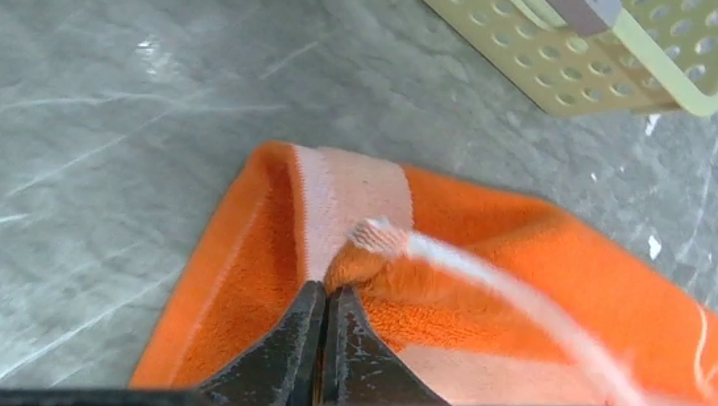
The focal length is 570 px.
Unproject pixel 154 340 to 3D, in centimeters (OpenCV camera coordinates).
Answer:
(-7.4, 5.0, 20.2)

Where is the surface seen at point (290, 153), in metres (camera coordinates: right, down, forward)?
(-0.026, -0.018, 0.216)

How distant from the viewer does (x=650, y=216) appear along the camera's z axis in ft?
1.073

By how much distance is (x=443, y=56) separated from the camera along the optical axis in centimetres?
26.6

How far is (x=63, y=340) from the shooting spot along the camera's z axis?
192mm

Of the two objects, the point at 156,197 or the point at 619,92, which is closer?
the point at 156,197

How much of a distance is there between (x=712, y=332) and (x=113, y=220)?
12.34 inches

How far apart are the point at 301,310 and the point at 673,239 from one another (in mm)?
295

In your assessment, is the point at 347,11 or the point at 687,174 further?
the point at 687,174

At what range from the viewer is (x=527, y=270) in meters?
0.257

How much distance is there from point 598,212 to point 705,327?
8.9 centimetres

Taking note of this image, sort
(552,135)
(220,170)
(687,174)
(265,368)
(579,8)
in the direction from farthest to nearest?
(687,174), (552,135), (220,170), (579,8), (265,368)

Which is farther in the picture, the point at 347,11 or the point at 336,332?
the point at 347,11

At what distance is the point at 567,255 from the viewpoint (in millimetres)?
269

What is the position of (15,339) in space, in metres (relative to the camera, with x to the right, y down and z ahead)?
(-0.115, 0.046, 0.186)

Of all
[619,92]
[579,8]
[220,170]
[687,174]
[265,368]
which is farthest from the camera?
[687,174]

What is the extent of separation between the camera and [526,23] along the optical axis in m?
0.234

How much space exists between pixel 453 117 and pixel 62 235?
6.75 inches

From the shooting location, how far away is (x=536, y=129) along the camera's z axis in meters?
0.290

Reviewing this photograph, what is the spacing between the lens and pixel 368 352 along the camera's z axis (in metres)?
0.095

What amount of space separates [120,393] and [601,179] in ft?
1.029

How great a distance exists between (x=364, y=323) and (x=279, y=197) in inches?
4.55

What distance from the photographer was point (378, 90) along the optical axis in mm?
251
